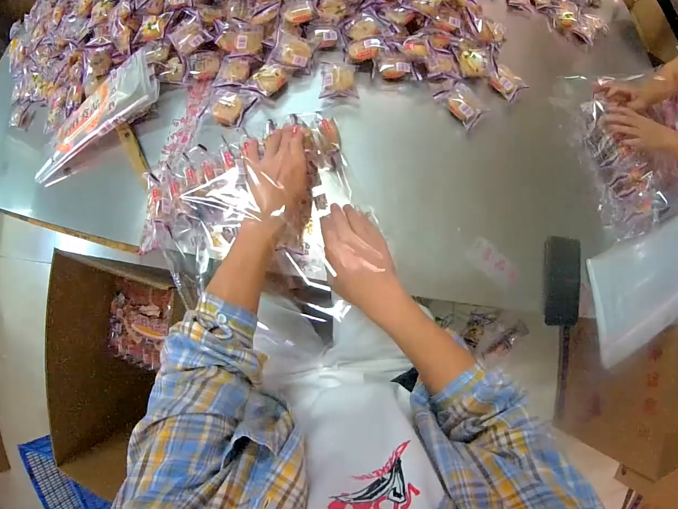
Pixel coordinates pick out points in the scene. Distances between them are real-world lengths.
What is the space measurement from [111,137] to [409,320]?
2.040ft

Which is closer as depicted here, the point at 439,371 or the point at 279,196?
the point at 439,371

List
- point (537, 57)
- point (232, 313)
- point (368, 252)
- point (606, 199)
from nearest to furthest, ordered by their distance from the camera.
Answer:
point (232, 313) → point (368, 252) → point (606, 199) → point (537, 57)

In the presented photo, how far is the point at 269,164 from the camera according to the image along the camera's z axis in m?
0.444

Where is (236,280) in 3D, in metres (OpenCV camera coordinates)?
(-0.121, 0.031, 0.390)

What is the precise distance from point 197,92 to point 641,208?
3.129ft

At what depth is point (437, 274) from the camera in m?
0.531

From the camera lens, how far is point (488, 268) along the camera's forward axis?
53.4 centimetres

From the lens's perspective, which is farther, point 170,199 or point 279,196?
point 170,199

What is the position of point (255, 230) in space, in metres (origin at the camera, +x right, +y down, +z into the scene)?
(-0.105, -0.029, 0.417)

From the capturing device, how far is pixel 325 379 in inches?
20.57

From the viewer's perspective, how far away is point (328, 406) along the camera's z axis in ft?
1.452

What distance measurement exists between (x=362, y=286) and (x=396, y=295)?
0.140ft

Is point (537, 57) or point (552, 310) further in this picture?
point (537, 57)

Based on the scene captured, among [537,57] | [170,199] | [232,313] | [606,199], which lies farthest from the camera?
[537,57]

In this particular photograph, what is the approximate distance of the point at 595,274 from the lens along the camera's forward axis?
0.514 m

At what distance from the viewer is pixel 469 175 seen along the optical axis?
55.9 cm

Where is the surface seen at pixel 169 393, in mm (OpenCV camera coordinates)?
(-174, 143, 295)

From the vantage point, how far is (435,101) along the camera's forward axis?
576 millimetres

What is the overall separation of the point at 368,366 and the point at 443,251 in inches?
8.87

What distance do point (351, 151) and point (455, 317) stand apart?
0.806m

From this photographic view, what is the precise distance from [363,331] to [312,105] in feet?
1.341

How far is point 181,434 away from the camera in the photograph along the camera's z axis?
0.257m
